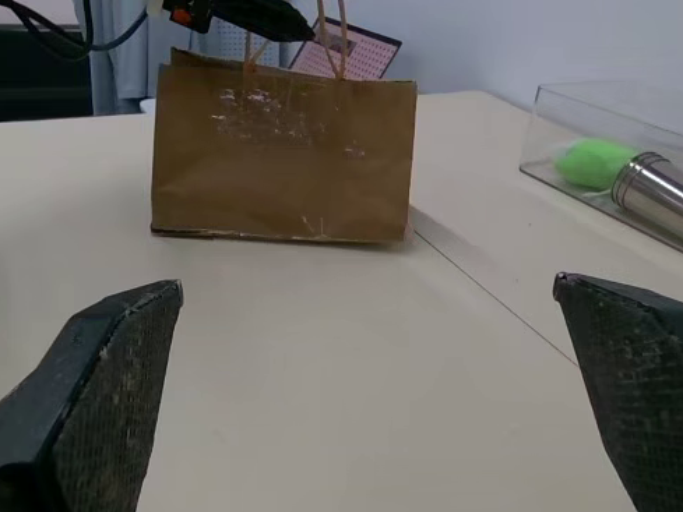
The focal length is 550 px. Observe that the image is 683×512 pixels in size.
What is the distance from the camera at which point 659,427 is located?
7.4cm

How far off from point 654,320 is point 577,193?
54.0cm

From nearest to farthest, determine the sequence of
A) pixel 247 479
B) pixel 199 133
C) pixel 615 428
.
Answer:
1. pixel 615 428
2. pixel 247 479
3. pixel 199 133

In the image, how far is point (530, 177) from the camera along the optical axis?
0.612 metres

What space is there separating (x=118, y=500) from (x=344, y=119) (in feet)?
1.232

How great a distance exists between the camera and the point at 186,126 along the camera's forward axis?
1.341 feet

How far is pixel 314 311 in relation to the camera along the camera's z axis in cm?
36.5

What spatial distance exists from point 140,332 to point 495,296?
352 mm

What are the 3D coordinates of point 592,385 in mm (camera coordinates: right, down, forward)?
(41, 21, 92)

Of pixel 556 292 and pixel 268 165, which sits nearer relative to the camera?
pixel 556 292

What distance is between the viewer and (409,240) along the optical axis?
46.6cm

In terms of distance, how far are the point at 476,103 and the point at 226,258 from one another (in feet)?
1.869

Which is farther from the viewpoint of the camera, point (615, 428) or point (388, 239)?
point (388, 239)

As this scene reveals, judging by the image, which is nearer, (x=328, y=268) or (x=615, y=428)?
(x=615, y=428)

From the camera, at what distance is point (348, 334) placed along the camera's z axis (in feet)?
1.143

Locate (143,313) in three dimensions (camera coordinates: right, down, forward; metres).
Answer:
(-0.030, 0.009, 0.081)

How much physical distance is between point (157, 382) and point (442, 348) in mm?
276

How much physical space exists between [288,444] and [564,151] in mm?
454

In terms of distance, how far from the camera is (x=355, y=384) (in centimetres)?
30.8

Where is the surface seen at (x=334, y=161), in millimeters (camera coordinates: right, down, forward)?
(-6, -73, 426)

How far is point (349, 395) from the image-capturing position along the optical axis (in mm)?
300

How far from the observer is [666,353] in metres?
0.073

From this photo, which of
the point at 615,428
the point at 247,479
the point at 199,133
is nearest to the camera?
the point at 615,428
